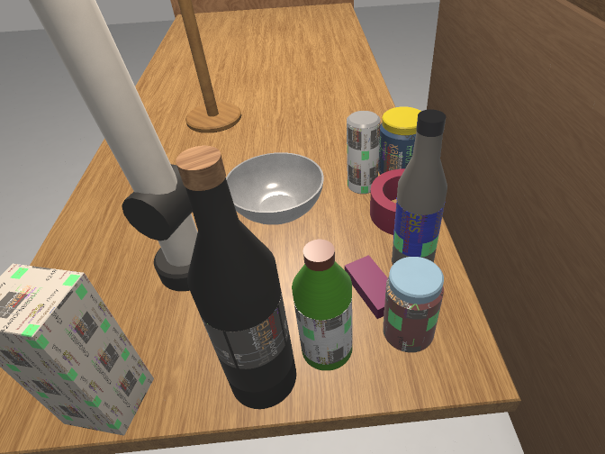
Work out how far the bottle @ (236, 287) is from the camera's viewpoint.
33.7 centimetres
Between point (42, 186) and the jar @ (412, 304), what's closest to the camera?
the jar @ (412, 304)
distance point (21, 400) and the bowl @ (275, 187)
45.2 centimetres
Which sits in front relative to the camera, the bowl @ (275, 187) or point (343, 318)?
point (343, 318)
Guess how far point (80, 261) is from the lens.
66.4 centimetres
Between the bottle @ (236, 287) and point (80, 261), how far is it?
43.2 centimetres
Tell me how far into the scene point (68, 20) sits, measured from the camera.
38.8 centimetres
